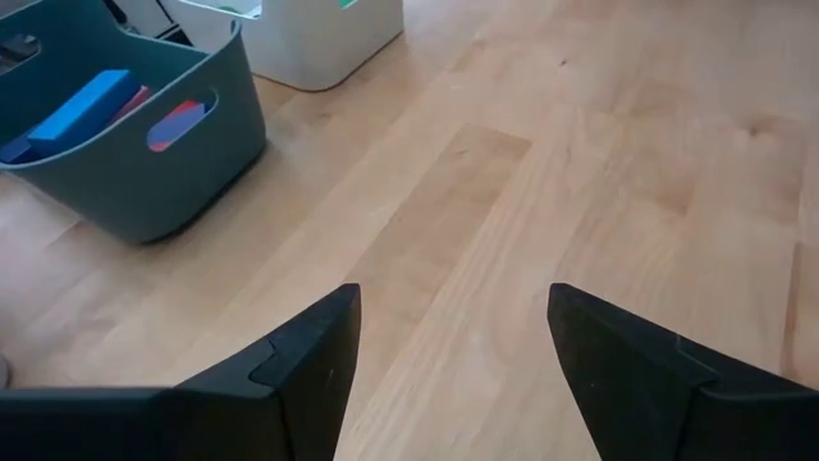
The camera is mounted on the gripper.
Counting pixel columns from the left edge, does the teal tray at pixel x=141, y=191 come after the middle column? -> No.
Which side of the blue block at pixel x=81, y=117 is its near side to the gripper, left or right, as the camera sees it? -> Right.
